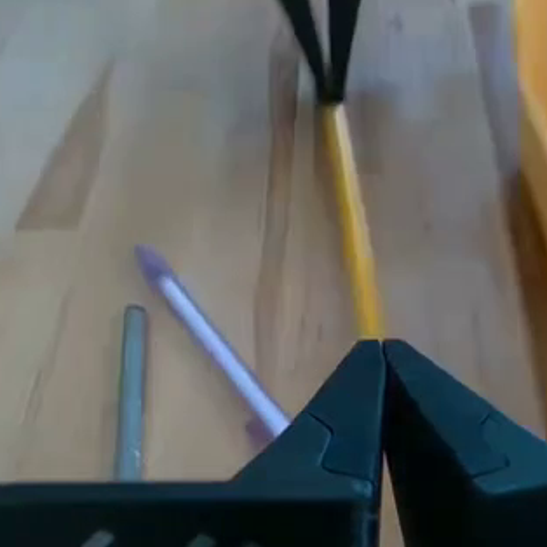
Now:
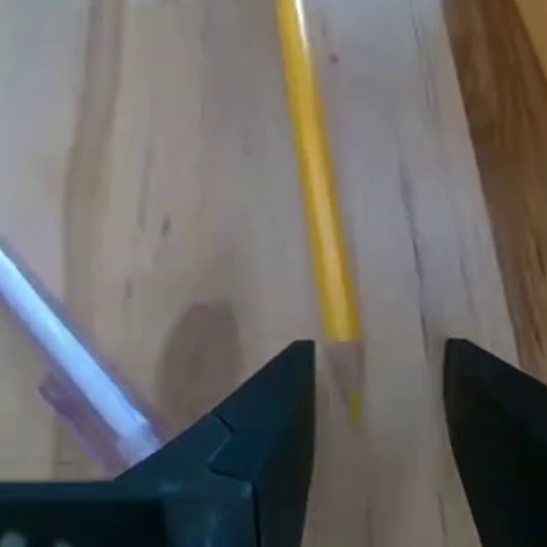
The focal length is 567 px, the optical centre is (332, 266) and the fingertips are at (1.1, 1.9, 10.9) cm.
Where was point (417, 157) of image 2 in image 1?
[482, 297]
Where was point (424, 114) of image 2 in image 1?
[488, 266]
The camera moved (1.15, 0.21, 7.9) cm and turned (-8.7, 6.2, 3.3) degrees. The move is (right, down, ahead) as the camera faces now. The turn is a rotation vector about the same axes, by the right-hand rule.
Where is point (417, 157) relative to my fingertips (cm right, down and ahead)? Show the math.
In image 1: (482, 297)
Lens distortion: small
With the camera's turn undone = (482, 297) rotated by (8.7, -6.2, -3.3) degrees = (417, 204)
Parallax in y = 204 - 157 = 47 px
Pixels from centre = 204 - 266 = -62 px
Depth = (focal length * move down - pixels from centre * move ahead) / parallax = (567 * 0.21 - (-62) * 7.9) / 47 = (119.07 - (-489.8)) / 47 = 608.87 / 47 = 13.0 cm
Right of the camera = (x - centre x) * depth / focal length = (417 - 332) * 13.0 / 567 = 1.9 cm
Down from the camera = (y - centre y) * depth / focal length = (157 - 266) * 13.0 / 567 = -2.5 cm
Offset = (right, down, depth) - fingertips = (1.9, -2.5, 13.0) - (1.1, 1.9, 10.9) = (0.8, -4.4, 2.1) cm
If I closed now, would that point be between the fingertips? no
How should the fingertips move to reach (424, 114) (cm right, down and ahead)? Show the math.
In image 1: (488, 266)
Lens distortion: small
With the camera's turn undone = (488, 266) rotated by (8.7, -6.2, -3.3) degrees = (422, 173)
Parallax in y = 173 - 114 = 59 px
Pixels from centre = 173 - 266 = -93 px
Depth = (focal length * move down - pixels from centre * move ahead) / parallax = (567 * 0.21 - (-93) * 7.9) / 59 = (119.07 - (-734.7)) / 59 = 853.77 / 59 = 14.5 cm
Right of the camera = (x - centre x) * depth / focal length = (424 - 332) * 14.5 / 567 = 2.4 cm
Down from the camera = (y - centre y) * depth / focal length = (114 - 266) * 14.5 / 567 = -3.9 cm
Offset = (right, down, depth) - fingertips = (2.4, -3.9, 14.5) - (1.1, 1.9, 10.9) = (1.3, -5.8, 3.6) cm
If I closed now, would that point be between the fingertips? no
